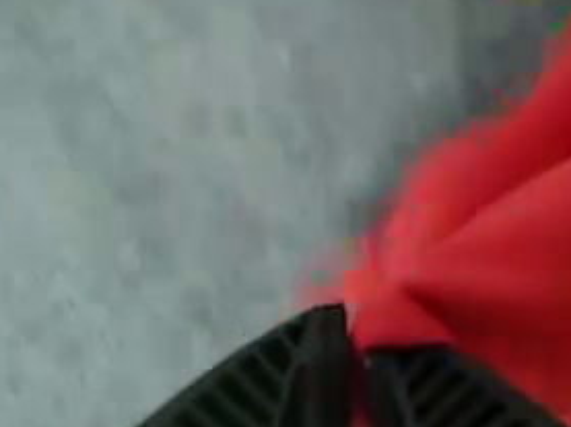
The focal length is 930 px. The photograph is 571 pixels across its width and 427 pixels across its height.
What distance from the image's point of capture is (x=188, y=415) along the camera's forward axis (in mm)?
108

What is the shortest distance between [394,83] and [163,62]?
73mm

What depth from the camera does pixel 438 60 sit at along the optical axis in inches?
9.57

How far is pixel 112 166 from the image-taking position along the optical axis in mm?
288

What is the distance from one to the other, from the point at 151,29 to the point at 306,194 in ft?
0.231

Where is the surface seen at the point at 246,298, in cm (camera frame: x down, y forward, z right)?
(2.4, 26.8, -1.1)

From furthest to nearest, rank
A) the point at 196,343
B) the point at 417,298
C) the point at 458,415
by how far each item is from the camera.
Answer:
the point at 196,343 > the point at 417,298 > the point at 458,415

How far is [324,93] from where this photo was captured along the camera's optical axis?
0.846ft

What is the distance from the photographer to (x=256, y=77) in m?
0.267

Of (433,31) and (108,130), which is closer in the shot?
(433,31)

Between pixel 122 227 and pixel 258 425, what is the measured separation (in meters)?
0.185

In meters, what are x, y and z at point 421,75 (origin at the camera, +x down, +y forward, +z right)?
(-0.037, 0.245, 0.036)

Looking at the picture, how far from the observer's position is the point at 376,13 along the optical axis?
0.823 feet

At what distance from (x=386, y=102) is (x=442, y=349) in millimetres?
138

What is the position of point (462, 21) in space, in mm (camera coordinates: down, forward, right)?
(-51, 240, 46)

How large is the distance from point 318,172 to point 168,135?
5.0cm

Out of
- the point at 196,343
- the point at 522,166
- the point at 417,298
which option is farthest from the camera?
the point at 196,343

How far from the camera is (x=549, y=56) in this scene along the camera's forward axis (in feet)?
0.754

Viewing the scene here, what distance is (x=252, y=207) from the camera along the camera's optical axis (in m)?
0.268

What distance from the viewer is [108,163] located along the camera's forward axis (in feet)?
0.948

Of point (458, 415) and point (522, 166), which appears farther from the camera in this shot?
point (522, 166)

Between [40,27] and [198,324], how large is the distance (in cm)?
10.6
